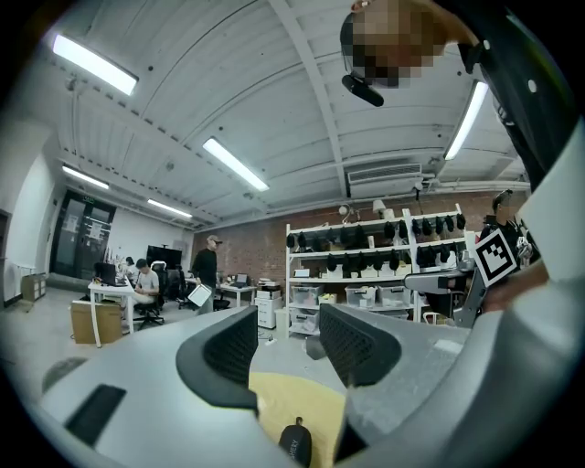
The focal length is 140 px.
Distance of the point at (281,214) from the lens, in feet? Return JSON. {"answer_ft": 11.3}
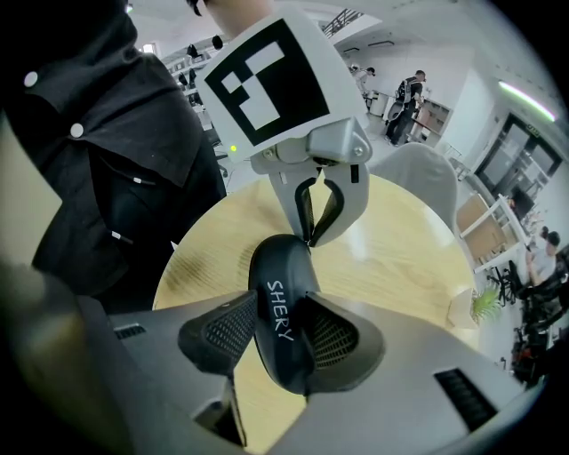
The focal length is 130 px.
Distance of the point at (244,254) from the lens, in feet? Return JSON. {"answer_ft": 0.6}
